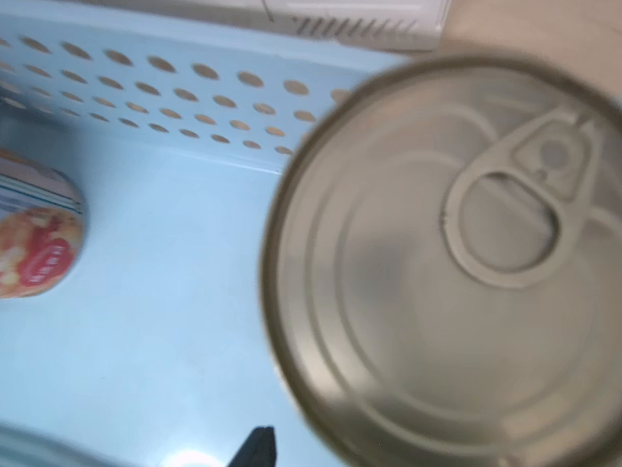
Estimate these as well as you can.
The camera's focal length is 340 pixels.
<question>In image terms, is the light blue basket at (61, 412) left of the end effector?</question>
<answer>Yes</answer>
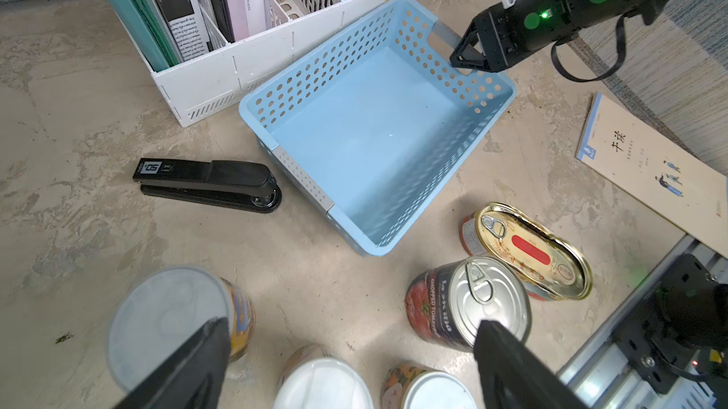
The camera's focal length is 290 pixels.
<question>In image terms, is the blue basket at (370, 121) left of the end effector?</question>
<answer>No</answer>
